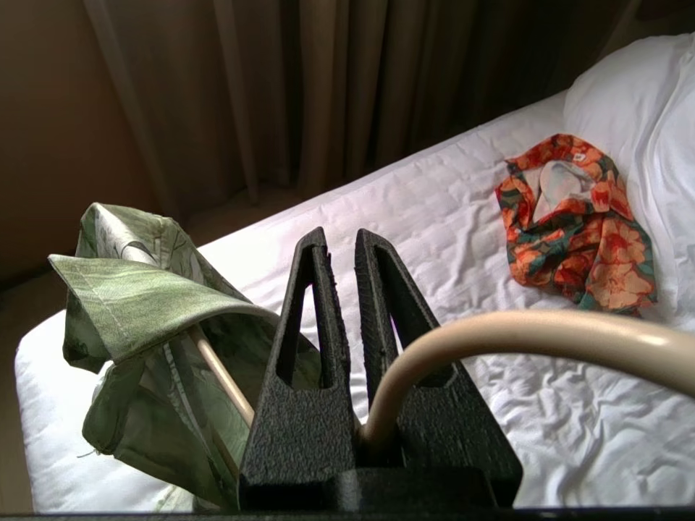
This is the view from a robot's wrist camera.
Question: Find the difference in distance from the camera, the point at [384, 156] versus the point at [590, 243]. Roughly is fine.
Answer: 1.1 m

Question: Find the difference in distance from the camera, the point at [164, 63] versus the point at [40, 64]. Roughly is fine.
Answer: 0.4 m

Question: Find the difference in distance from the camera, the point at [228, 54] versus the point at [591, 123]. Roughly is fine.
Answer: 0.5 m

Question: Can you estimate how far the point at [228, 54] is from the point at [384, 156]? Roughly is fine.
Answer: 0.7 m

